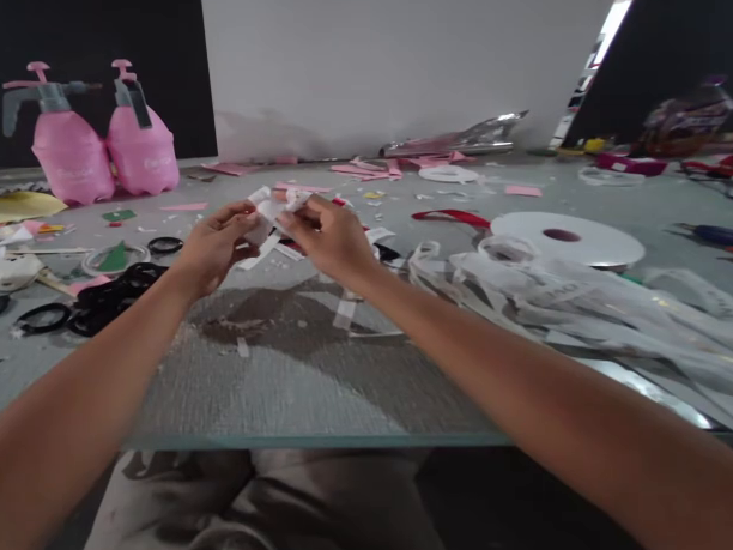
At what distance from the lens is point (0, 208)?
517 millimetres

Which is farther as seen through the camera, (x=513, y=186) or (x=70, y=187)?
(x=513, y=186)

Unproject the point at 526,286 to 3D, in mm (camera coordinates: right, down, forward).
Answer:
(152, 10, 479)

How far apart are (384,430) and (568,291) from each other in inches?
10.33

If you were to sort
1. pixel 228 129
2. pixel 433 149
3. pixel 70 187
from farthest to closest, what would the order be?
pixel 433 149 → pixel 228 129 → pixel 70 187

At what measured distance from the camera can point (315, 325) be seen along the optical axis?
0.39m

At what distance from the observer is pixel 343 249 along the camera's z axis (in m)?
0.36

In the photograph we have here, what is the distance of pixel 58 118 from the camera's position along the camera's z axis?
18.35 inches

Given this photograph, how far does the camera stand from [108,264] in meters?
0.42

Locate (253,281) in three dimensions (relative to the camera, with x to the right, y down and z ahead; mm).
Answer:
(-130, 13, 441)

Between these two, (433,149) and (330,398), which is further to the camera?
(433,149)

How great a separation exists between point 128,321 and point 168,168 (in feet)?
1.69

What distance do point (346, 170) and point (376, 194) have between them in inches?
7.03

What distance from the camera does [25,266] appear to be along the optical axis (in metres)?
0.36

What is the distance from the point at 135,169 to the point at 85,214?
143mm

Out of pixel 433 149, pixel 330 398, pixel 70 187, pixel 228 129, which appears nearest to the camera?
pixel 330 398

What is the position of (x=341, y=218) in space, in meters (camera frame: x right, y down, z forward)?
(-0.022, -0.070, 0.360)

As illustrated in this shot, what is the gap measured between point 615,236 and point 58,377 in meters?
0.64

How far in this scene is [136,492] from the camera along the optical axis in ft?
1.24

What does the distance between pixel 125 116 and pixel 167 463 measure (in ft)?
2.23

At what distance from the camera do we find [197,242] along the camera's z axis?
0.34 meters

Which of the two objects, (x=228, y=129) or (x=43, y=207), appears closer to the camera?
(x=43, y=207)

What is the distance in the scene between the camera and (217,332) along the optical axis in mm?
360
